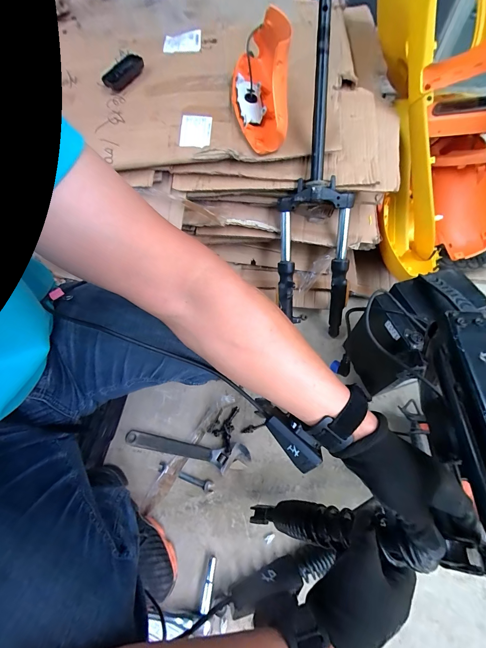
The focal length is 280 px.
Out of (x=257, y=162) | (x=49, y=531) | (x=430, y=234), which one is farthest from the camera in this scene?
(x=430, y=234)

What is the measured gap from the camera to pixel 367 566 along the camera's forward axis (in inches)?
10.72

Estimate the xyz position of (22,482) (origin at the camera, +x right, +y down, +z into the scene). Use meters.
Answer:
(-0.237, 0.171, 0.299)

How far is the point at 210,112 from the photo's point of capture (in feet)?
2.062

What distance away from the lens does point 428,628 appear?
0.511 m

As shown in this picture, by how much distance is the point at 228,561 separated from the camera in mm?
555

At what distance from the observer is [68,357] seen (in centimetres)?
39.4

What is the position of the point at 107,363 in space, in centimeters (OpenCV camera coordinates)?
(-18.4, 5.3, 37.6)

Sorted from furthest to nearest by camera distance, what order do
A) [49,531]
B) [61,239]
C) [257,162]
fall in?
[257,162]
[49,531]
[61,239]

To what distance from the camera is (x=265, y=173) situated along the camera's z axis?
64.1 cm

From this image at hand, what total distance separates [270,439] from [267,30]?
0.877 meters

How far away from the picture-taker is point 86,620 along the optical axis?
203mm

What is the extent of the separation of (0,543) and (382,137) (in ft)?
3.107

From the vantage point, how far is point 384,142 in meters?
0.672

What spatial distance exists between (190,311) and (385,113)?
0.782 m

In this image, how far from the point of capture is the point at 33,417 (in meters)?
0.367

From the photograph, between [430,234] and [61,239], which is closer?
[61,239]

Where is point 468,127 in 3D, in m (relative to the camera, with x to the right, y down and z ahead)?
(0.563, -0.490, 0.692)

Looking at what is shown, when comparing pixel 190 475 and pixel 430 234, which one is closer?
pixel 190 475

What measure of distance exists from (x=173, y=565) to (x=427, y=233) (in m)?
0.980

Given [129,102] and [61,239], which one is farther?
[129,102]

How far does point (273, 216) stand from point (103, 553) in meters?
0.697

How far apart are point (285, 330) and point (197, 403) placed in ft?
1.709
